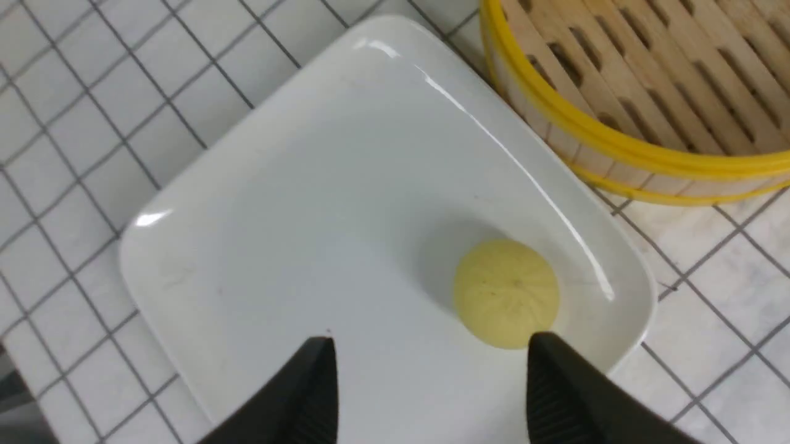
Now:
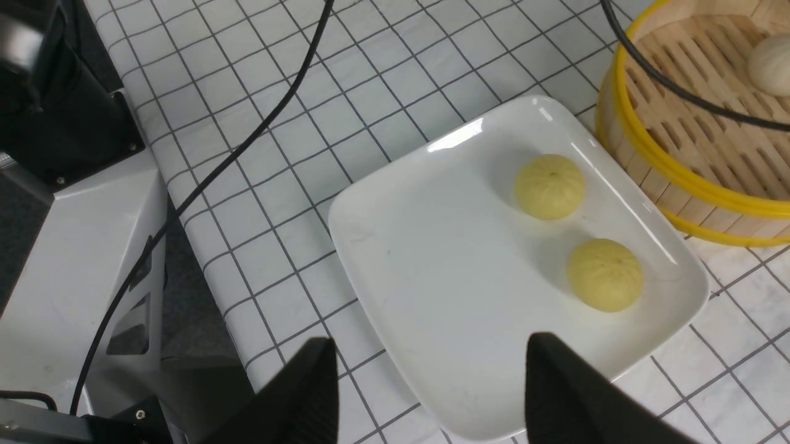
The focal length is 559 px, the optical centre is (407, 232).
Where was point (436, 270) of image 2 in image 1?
[282, 309]
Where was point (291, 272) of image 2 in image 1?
[103, 335]
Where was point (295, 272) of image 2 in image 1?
[108, 335]
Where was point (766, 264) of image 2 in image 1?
[744, 228]
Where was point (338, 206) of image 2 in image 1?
[132, 240]
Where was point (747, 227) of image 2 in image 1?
[708, 189]
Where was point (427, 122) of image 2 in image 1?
[248, 78]
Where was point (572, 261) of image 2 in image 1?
[452, 285]
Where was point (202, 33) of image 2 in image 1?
out of view
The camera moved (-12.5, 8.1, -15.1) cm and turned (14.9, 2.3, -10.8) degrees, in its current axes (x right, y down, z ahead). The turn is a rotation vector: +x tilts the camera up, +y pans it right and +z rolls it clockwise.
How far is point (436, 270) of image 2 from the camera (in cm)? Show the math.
Same point in image 1: (282, 309)
Lens distortion: small
Corrected for the turn = (282, 309) rotated by (-14.9, -2.3, 10.8) degrees = (221, 437)
Parallax in x = 221 - 436 = -215 px
Pixels from centre = 221 - 407 = -186 px
Depth = (focal length · move right - pixels from centre · move ahead) / parallax = (559 · (-12.5) - (-186) · (-15.1)) / (-215) = (-6987.5 - 2808.6) / (-215) = -9796.1 / (-215) = 45.6 cm
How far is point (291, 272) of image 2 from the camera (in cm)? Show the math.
Same point in image 1: (103, 335)
Lens distortion: small
Corrected for the turn = (103, 335) rotated by (-14.9, -2.3, 10.8) degrees = (19, 431)
Parallax in x = 19 - 291 = -272 px
Pixels from centre = 19 - 407 = -388 px
Depth = (focal length · move right - pixels from centre · move ahead) / parallax = (559 · (-12.5) - (-388) · (-15.1)) / (-272) = (-6987.5 - 5858.8) / (-272) = -12846.3 / (-272) = 47.2 cm
